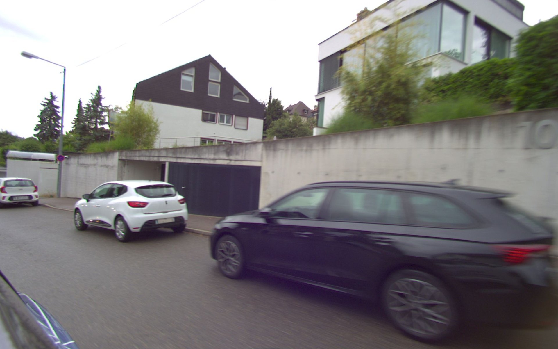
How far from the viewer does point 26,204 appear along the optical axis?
14811mm

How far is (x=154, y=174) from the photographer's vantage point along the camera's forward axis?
666 inches

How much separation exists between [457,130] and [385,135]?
1.51 metres

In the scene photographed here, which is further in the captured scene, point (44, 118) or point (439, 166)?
point (44, 118)

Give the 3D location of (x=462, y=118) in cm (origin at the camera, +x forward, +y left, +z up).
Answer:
(699, -452, 129)

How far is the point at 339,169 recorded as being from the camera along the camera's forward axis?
8005 millimetres

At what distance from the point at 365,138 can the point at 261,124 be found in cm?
2341

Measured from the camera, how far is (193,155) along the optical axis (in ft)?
39.8

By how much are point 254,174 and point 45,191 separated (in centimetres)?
2062

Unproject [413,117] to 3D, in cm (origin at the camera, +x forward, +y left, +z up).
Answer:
(910, -438, 169)

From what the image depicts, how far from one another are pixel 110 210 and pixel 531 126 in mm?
9174

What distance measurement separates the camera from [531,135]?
214 inches

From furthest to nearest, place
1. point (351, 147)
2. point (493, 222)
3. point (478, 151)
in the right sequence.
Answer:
point (351, 147) > point (478, 151) > point (493, 222)

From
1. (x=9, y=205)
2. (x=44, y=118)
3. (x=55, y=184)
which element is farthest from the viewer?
(x=44, y=118)

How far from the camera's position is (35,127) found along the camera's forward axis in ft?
154

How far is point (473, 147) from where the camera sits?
6.03m

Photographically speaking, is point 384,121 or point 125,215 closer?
point 125,215

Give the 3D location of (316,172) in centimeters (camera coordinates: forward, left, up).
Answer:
(842, -122, 4)

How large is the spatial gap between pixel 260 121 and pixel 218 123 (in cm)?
441

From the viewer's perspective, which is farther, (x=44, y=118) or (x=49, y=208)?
(x=44, y=118)

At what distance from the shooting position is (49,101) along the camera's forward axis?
155 feet

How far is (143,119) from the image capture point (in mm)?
19070

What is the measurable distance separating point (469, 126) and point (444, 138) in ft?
1.67
